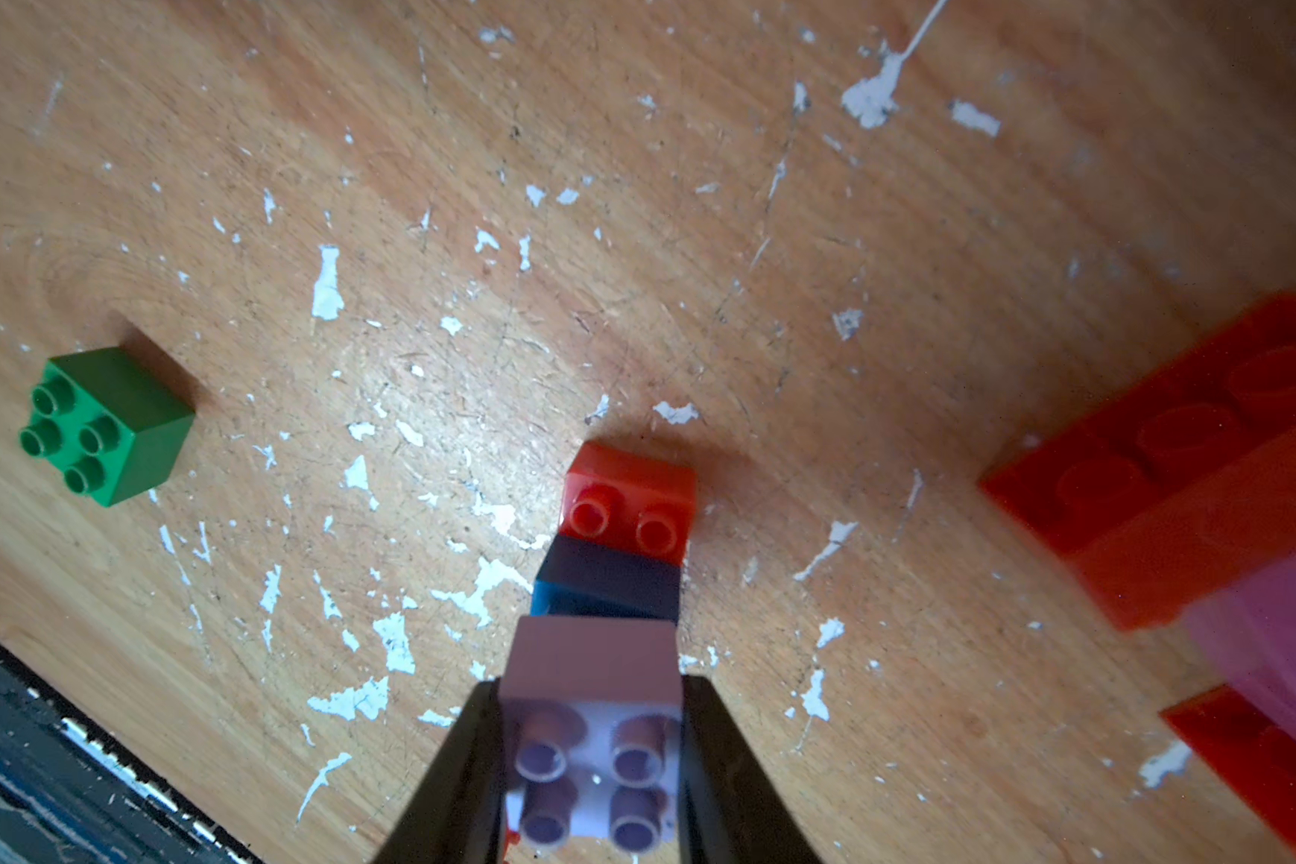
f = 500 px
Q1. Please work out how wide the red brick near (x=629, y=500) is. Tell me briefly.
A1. Around 32 millimeters across.

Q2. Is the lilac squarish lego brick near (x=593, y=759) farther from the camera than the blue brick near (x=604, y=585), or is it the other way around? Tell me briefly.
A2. Probably the blue brick.

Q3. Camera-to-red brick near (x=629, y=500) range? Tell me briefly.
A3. 121 millimeters or so.

